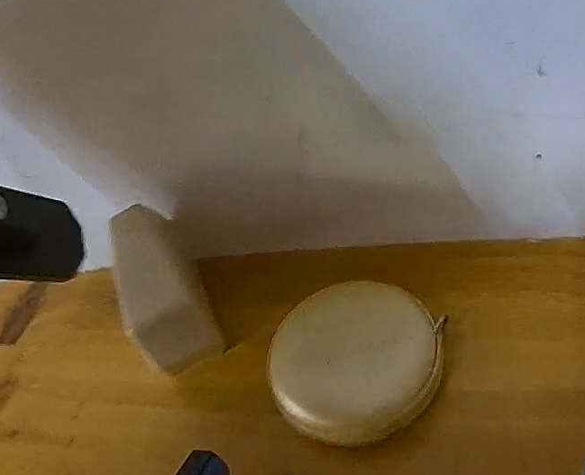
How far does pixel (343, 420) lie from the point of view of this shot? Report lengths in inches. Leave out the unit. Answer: 5
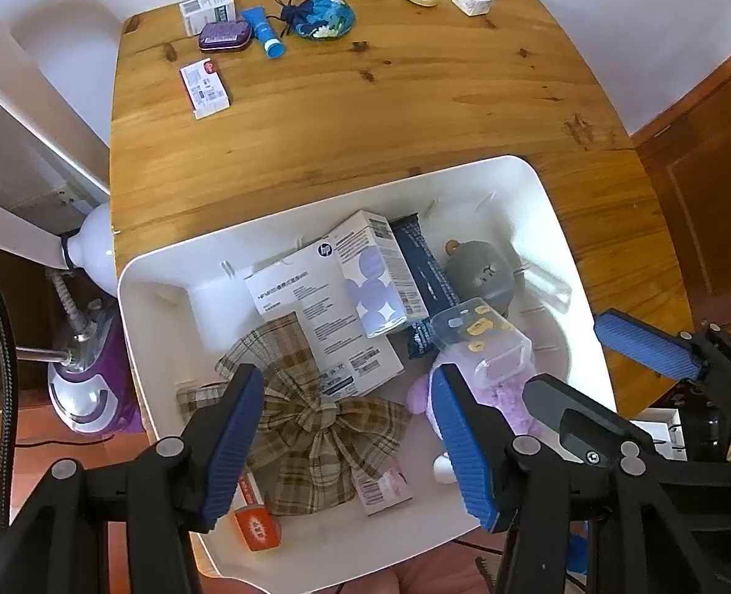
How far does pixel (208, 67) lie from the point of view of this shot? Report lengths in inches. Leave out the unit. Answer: 12
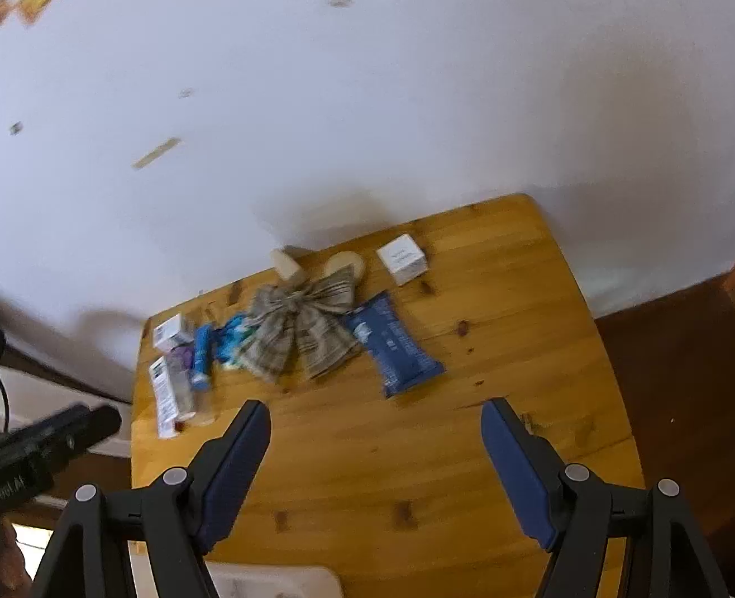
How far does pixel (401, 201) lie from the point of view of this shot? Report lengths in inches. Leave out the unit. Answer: 16
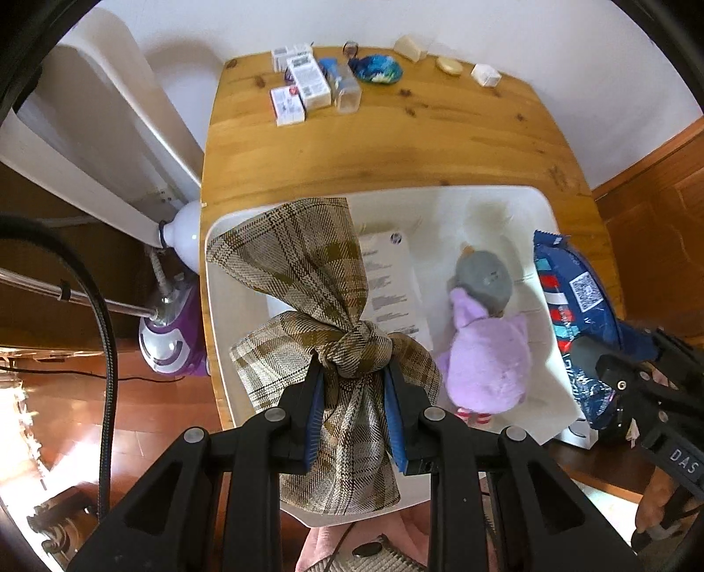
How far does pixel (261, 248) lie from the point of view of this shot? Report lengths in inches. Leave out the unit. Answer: 4
